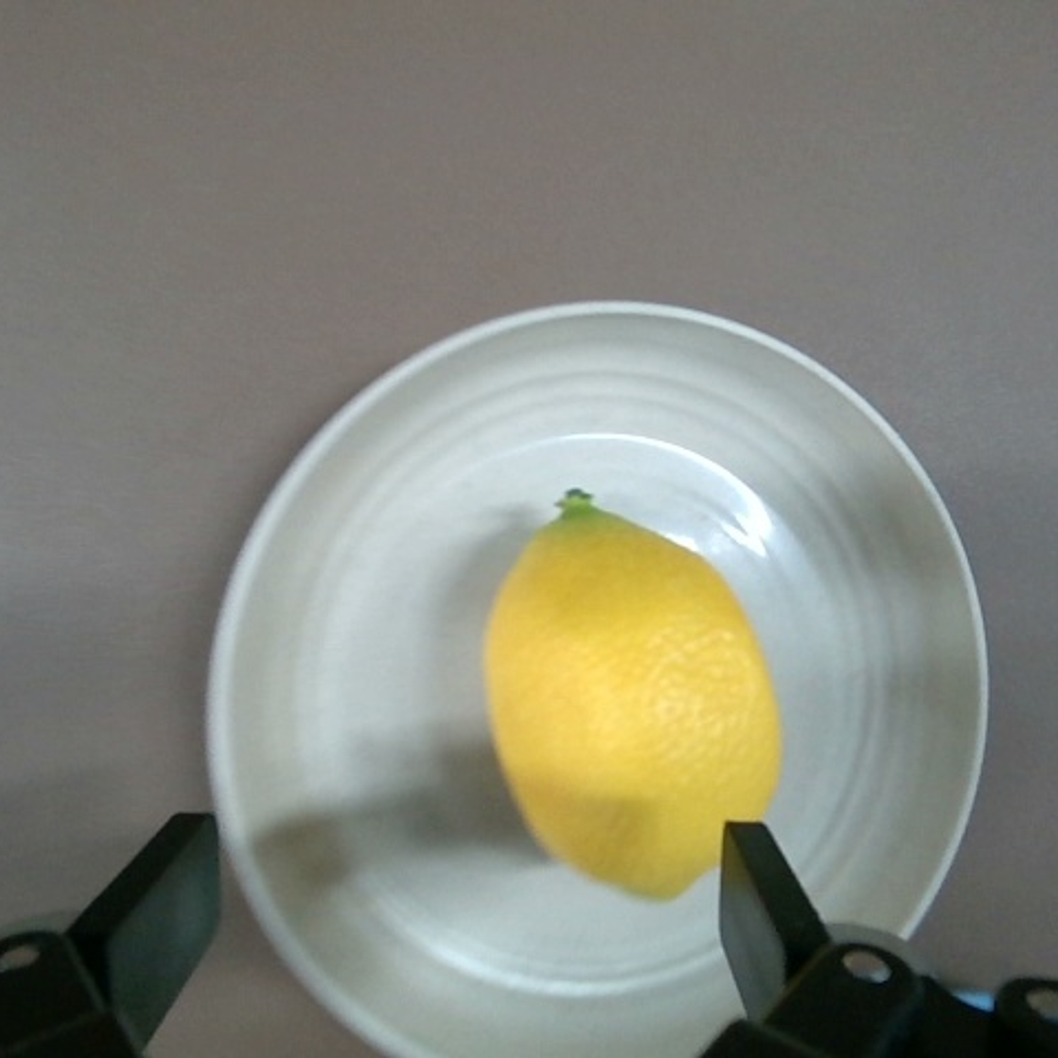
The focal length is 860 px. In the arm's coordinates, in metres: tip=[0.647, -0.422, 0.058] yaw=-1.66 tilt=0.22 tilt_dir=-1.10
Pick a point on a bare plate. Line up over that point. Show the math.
Bare plate: pixel (389, 865)
Where the gripper would land: (445, 791)
Gap right in the picture ≈ -0.015 m
Gap up in the picture ≈ -0.016 m
Picture right, in the arm's axes = (cos(yaw), sin(yaw)) = (cos(-1.66), sin(-1.66)) = (-0.089, -0.996)
Picture up, in the arm's axes = (-sin(yaw), cos(yaw)) = (0.996, -0.089)
Move = gap right × picture right + gap up × picture up = -0.015 × (-0.089, -0.996) + (-0.016) × (0.996, -0.089) = (-0.015, 0.016) m
New position = tip + move = (0.647, -0.422) + (-0.015, 0.016) = (0.632, -0.406) m
Length of the move = √((-0.015)² + 0.016²) = 0.022 m
Lined up before moving (within 0.02 m)? 0.022 ≥ 0.02, so no
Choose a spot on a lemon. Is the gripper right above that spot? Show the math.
Lemon: pixel (633, 706)
Where the gripper would land: (445, 791)
Gap right in the picture ≈ 0.033 m
Gap up in the picture ≈ 0.029 m
Picture right, in the arm's axes = (cos(yaw), sin(yaw)) = (cos(-1.66), sin(-1.66)) = (-0.089, -0.996)
Picture up, in the arm's axes = (-sin(yaw), cos(yaw)) = (0.996, -0.089)
Move = gap right × picture right + gap up × picture up = 0.033 × (-0.089, -0.996) + 0.029 × (0.996, -0.089) = (0.026, -0.035) m
New position = tip + move = (0.647, -0.422) + (0.026, -0.035) = (0.673, -0.457) m
Length of the move = √(0.026² + (-0.035)²) = 0.044 m
Lined up (within 0.02 m)? 0.044 ≥ 0.02, so no
